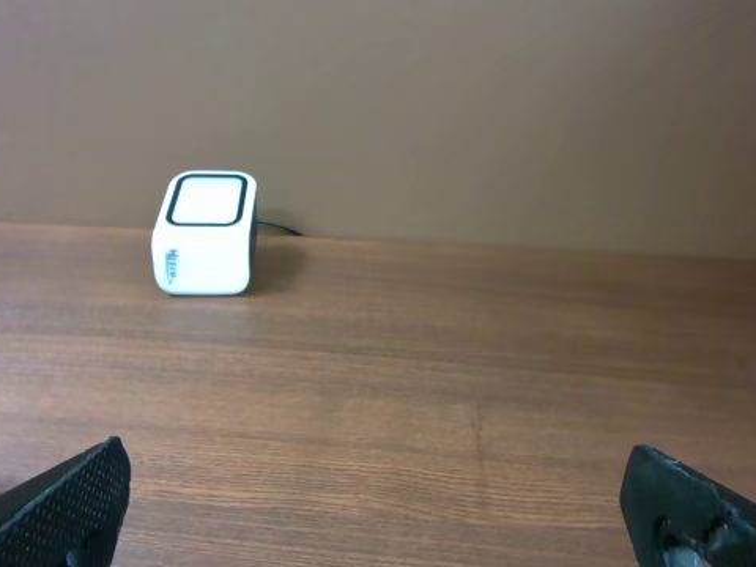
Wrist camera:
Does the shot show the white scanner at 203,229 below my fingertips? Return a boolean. false
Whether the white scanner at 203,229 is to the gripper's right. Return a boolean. false
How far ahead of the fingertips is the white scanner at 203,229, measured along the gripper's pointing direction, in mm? ~384 millimeters
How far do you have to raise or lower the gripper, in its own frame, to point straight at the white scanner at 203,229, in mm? down 83 millimeters
